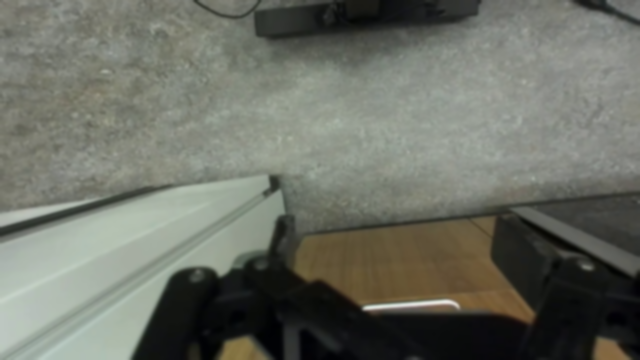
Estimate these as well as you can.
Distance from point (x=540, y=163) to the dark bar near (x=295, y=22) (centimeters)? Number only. 79.4
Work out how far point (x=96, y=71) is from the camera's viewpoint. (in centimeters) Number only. 122.3
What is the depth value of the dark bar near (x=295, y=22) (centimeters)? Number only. 104.9
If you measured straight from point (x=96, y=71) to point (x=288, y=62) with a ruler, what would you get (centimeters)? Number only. 65.4
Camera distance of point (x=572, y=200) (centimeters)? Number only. 100.9
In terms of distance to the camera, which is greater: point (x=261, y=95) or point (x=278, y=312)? point (x=261, y=95)
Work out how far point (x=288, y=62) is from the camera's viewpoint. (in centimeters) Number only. 112.2
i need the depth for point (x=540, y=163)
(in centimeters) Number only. 101.7
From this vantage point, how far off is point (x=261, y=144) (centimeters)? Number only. 116.5
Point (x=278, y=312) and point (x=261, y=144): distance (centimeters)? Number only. 109.2
